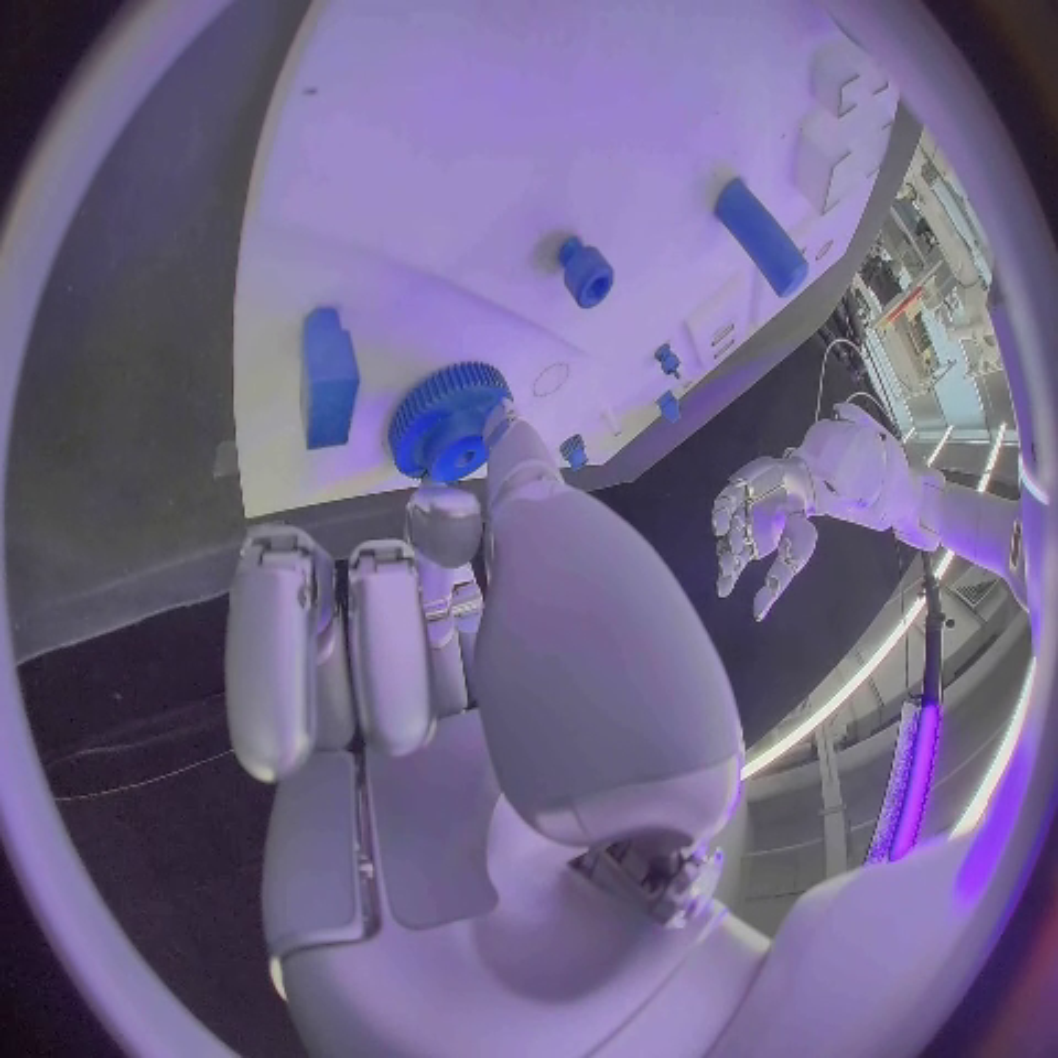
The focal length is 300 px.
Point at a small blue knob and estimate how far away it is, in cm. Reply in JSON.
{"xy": [589, 276], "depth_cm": 7.3}
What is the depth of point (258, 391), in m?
0.068
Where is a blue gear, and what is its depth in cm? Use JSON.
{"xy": [439, 428], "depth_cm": 11.8}
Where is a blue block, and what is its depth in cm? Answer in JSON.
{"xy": [329, 369], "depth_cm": 5.6}
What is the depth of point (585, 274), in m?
0.074
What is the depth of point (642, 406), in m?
0.287
